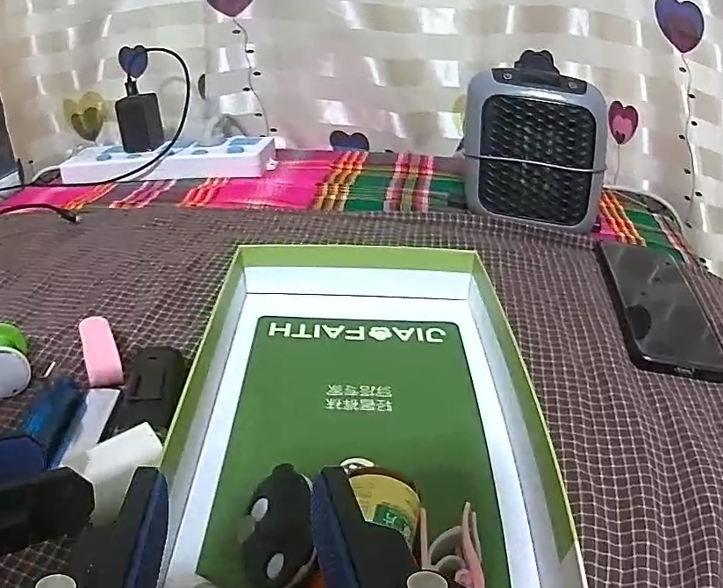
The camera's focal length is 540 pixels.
Looking through the camera, the red-capped yellow-label bottle at (382,496) is about 17.3 centimeters away.
Pixel (67,12) and the black phone at (662,311) differ in depth, and the closer of them is the black phone at (662,311).
Behind the green box at (518,377), at a greater camera distance, sits the grey small heater at (537,154), by 17.1 centimeters.
The segment joining the grey small heater at (537,154) and the green box at (518,377) has a length of 23.7 centimeters.
Behind pixel (246,545), at a greater camera distance, sits pixel (5,344), by 8.1 centimeters.
